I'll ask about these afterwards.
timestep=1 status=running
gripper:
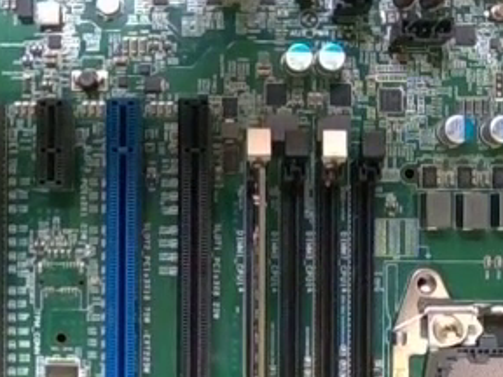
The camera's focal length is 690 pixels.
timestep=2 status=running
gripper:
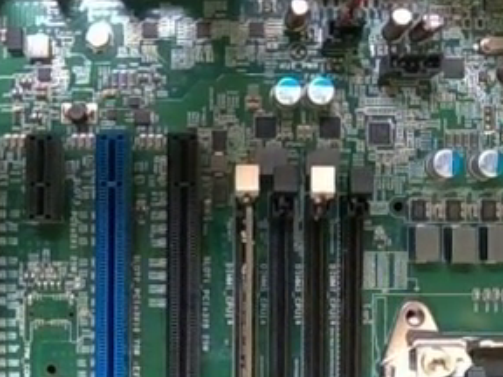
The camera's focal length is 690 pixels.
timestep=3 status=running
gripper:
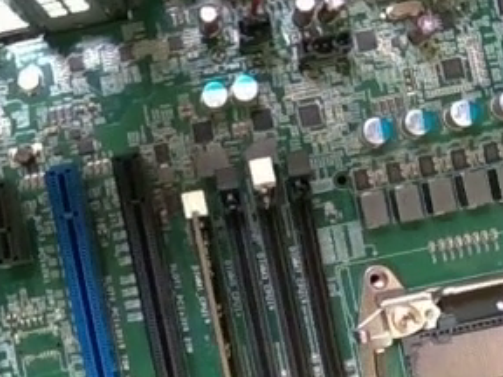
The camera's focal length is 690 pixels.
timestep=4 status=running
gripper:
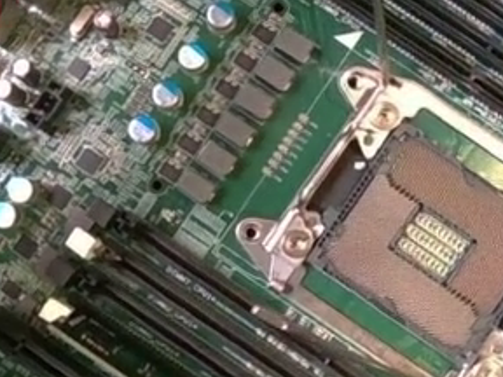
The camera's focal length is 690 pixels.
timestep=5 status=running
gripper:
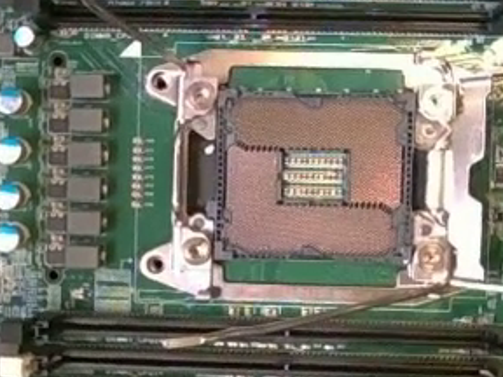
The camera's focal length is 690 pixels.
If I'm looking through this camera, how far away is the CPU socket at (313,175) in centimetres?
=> It's about 21.1 cm away.
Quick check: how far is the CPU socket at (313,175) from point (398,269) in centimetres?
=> Somewhere around 3.8 cm.
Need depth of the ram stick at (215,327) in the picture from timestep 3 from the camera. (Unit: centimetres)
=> It's about 20.7 cm away.
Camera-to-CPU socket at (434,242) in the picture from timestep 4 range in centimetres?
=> Close to 21.2 cm.
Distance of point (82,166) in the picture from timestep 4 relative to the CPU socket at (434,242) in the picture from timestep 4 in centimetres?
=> approx 11.0 cm
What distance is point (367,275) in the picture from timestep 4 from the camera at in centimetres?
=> Close to 21.0 cm.
